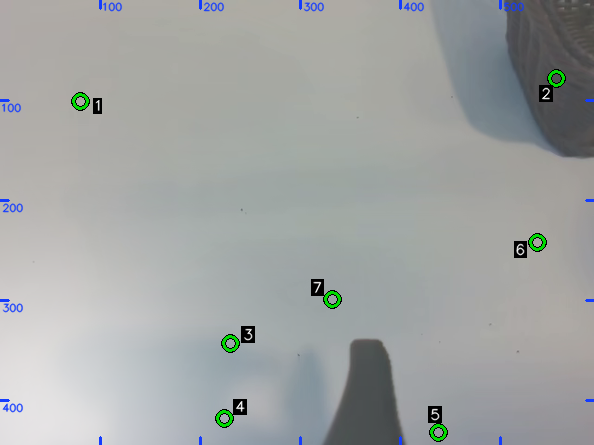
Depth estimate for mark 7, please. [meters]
roughly 0.289 m
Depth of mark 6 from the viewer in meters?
roughly 0.306 m
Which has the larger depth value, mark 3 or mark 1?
mark 1
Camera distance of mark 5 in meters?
roughly 0.256 m
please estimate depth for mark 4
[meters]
roughly 0.260 m
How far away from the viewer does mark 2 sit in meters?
roughly 0.298 m
